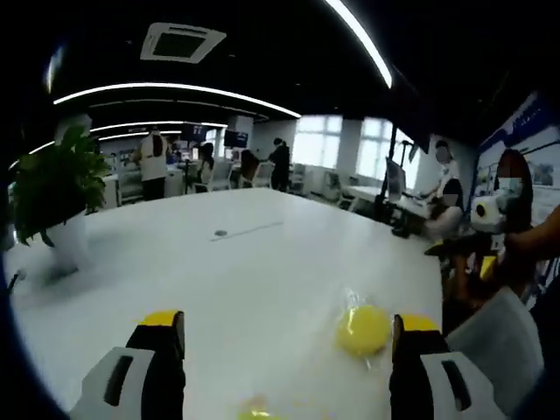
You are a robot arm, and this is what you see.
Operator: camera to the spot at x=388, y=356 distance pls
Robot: 19.3 centimeters
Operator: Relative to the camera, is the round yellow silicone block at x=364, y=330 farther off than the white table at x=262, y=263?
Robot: no
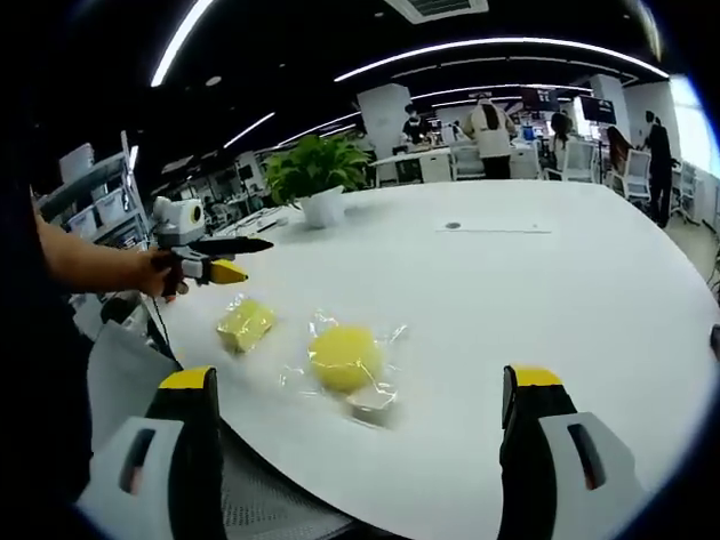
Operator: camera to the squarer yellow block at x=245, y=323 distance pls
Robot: 35.2 centimeters
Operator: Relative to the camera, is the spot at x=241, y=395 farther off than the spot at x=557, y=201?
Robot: no
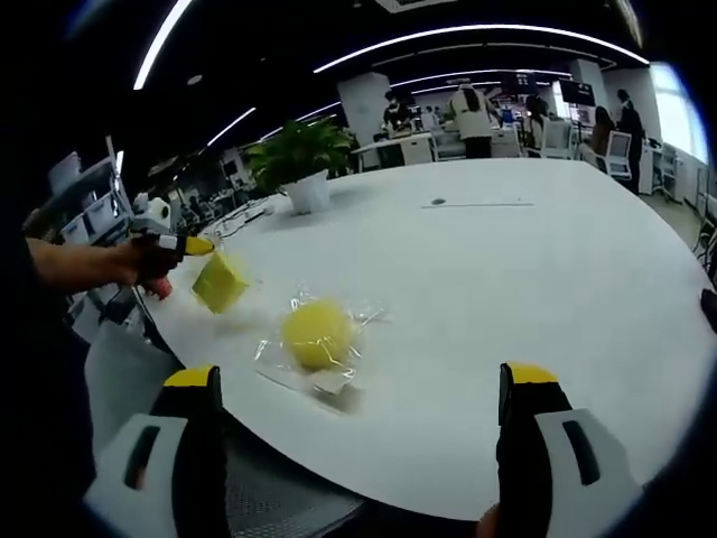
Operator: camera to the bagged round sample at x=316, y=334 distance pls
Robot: 24.3 centimeters
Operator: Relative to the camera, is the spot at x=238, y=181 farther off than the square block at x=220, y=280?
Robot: yes
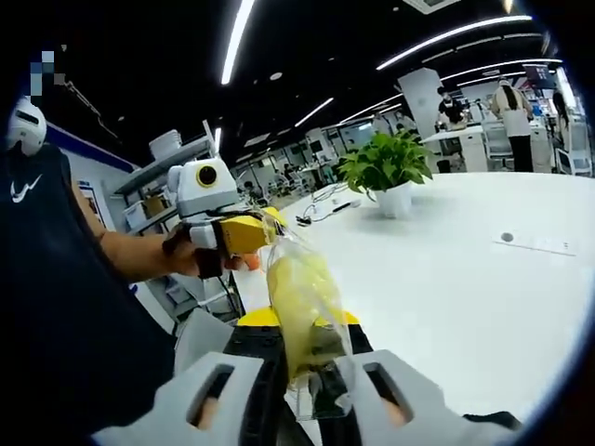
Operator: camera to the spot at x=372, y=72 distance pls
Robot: 342.9 centimeters
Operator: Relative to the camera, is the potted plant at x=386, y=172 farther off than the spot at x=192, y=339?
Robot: yes
